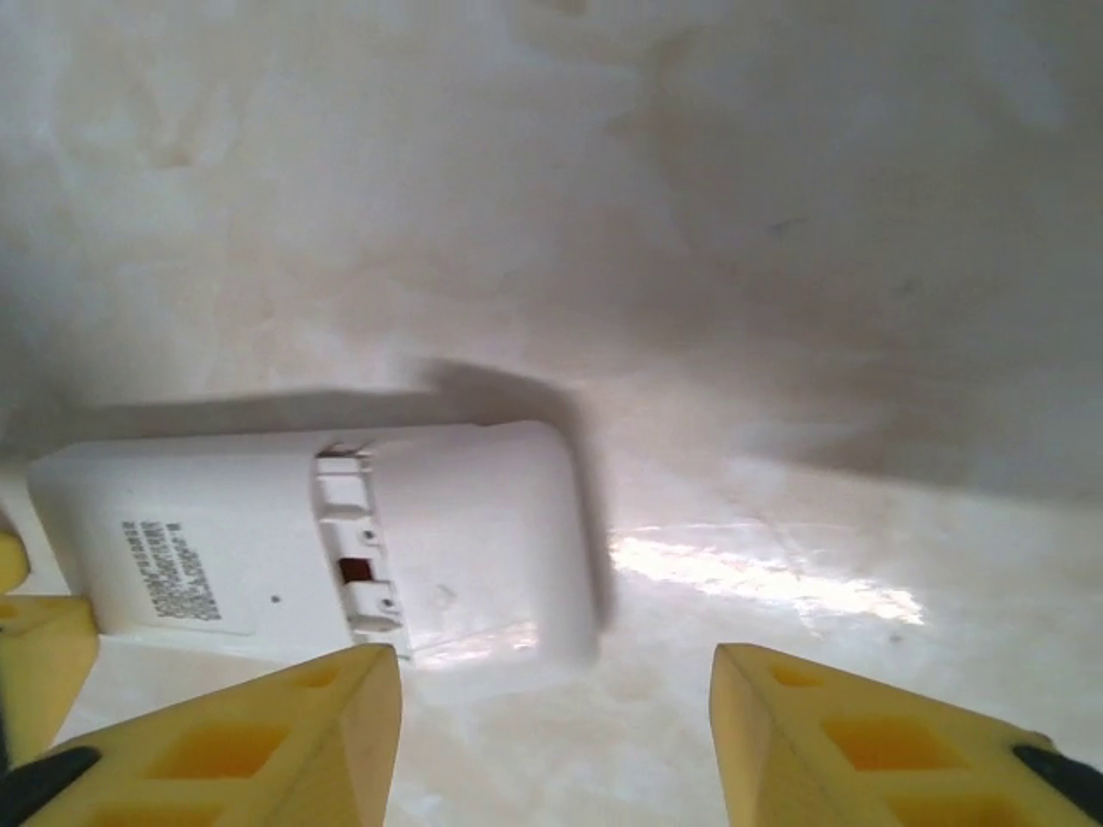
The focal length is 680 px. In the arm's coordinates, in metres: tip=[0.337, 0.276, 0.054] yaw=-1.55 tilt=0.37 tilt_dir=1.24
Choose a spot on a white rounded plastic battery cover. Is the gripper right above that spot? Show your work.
White rounded plastic battery cover: pixel (479, 516)
Spot straight below the gripper: (632, 534)
Error right in the picture: about -0.026 m
Error up in the picture: about 0.007 m
Picture right, in the arm's axes = (cos(yaw), sin(yaw)) = (cos(-1.55), sin(-1.55)) = (0.021, -1.000)
Picture up, in the arm's axes = (-sin(yaw), cos(yaw)) = (1.000, 0.021)
Move = error right * picture right + error up * picture up = -0.026 * (0.021, -1.000) + 0.007 * (1.000, 0.021) = (0.006, 0.026) m
Goal = tip + move = (0.337, 0.276) + (0.006, 0.026) = (0.343, 0.302) m
Length of the move = sqrt(0.006^2 + 0.026^2) = 0.027 m
Lined up (within 0.02 m)? 0.027 >= 0.02, so no
